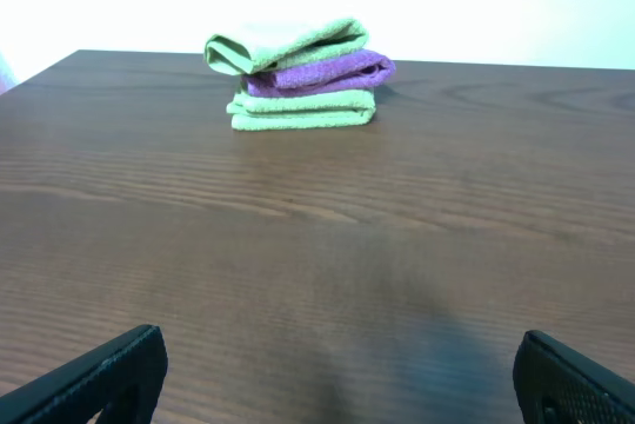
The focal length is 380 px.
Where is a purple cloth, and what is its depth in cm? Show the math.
Location: (359, 70)
Endpoints: (249, 92), (393, 63)
Apparent size = √((393 - 249)² + (92 - 63)²) = 147 px
Real size ≈ 16.2 cm
Depth = focal length × real size / apparent size = 380 × 16.2 / 147 = 41.9 cm
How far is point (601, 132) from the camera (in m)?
0.41
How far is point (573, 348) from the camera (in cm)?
23.6
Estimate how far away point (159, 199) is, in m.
0.35
